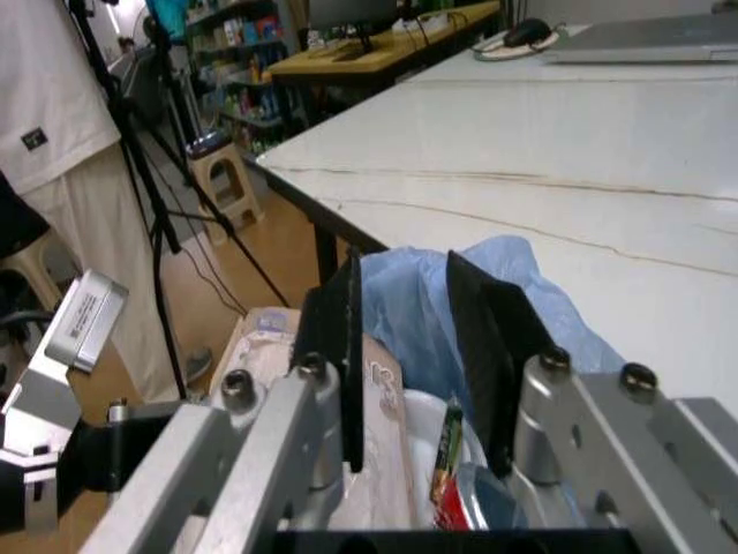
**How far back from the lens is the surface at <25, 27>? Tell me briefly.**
The camera is 90.8 cm from the surface at <25, 27>.

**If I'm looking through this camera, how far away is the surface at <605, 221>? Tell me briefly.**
35.8 cm.

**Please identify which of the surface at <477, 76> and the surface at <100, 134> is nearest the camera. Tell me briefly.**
The nearer one is the surface at <477, 76>.

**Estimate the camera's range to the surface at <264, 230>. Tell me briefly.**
Somewhere near 261.6 cm.

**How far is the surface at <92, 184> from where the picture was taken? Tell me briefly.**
It's about 110.2 cm away.

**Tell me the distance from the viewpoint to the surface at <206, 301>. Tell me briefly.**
Roughly 214.2 cm.

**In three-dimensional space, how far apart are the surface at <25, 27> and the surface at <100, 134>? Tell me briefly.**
They're about 22.8 cm apart.

